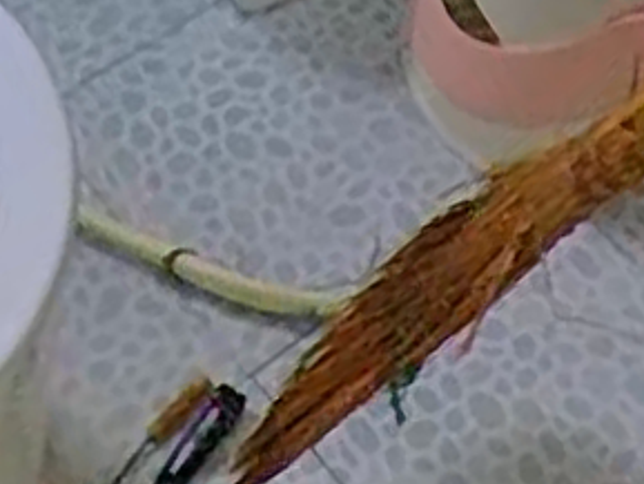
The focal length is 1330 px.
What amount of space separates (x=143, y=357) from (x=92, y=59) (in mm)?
242

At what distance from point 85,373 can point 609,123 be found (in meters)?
0.430

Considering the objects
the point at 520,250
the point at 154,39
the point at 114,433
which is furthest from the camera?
the point at 154,39

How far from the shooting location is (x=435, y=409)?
3.078 feet

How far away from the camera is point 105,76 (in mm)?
1027

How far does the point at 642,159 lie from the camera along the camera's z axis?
0.641m

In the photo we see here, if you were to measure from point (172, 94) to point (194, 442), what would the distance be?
0.900ft

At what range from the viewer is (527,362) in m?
0.963

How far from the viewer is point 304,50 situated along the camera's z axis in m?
1.052

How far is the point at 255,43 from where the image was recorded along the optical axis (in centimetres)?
105.6

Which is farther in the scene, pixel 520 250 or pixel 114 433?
pixel 114 433

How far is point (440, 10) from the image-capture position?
3.445 feet

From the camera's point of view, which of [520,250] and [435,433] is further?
[435,433]

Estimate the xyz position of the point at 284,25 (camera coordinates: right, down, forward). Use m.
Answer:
(-0.031, -0.174, 1.062)

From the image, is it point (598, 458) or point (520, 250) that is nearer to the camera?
point (520, 250)

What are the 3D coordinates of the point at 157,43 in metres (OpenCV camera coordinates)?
(-0.131, -0.158, 1.051)

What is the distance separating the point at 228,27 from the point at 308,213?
0.177 meters

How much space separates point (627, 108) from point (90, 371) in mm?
446

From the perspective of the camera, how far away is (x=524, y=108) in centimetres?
105.1

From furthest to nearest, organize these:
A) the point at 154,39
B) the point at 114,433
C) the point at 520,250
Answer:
1. the point at 154,39
2. the point at 114,433
3. the point at 520,250

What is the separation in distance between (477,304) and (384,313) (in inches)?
3.67

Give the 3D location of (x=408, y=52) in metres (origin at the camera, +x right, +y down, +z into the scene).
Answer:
(0.069, -0.151, 1.050)

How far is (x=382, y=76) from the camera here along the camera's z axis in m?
1.049
